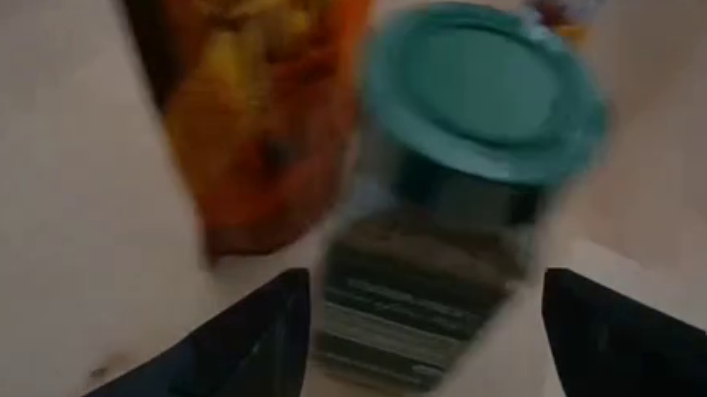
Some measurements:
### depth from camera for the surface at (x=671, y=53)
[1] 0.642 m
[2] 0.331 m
2

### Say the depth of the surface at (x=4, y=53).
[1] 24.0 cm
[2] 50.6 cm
1

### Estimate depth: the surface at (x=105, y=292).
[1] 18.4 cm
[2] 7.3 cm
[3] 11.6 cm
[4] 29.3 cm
1

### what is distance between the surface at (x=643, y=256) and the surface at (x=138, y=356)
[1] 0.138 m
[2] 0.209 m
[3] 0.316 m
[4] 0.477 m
2

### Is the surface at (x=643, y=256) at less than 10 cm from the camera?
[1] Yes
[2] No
2

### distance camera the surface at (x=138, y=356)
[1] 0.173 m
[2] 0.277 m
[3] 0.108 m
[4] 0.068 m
1

